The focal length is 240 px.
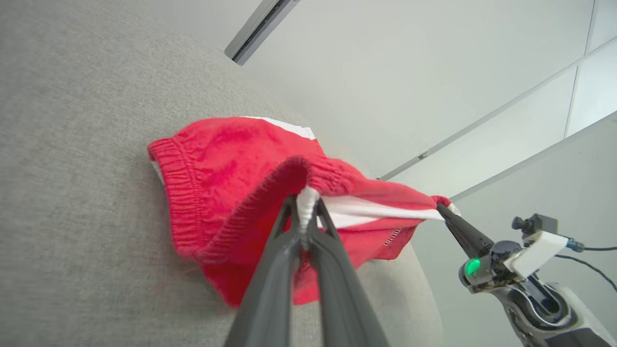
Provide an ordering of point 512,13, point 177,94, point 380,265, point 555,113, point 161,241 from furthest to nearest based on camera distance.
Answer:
point 555,113
point 512,13
point 380,265
point 177,94
point 161,241

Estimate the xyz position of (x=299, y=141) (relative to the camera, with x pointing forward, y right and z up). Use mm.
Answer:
(351, -13, 63)

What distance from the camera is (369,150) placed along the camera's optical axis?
3.800 feet

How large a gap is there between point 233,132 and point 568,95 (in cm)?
159.4

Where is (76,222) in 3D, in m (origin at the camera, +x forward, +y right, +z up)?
(0.119, -0.121, -0.020)

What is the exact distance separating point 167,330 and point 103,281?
44mm

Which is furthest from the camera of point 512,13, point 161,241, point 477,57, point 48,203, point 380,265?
point 477,57

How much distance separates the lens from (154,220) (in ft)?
0.492

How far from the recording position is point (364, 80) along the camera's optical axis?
0.845 meters

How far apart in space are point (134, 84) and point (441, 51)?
947 mm

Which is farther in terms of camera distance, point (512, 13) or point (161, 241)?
point (512, 13)

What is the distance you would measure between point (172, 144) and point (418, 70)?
3.059 feet

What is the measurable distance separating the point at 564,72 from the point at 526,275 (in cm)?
129.4

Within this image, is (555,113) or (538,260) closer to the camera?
(538,260)

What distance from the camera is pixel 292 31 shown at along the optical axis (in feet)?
2.210

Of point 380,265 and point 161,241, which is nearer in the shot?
point 161,241

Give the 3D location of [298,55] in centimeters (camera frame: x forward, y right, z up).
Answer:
(73.2, -3.1, 40.2)

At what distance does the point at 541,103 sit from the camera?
1078 mm

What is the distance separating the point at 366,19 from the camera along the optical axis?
681 mm

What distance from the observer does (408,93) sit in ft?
3.046

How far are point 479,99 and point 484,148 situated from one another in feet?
1.258

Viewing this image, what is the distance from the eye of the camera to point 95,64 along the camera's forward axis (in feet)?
0.558

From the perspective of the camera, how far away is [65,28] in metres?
0.166
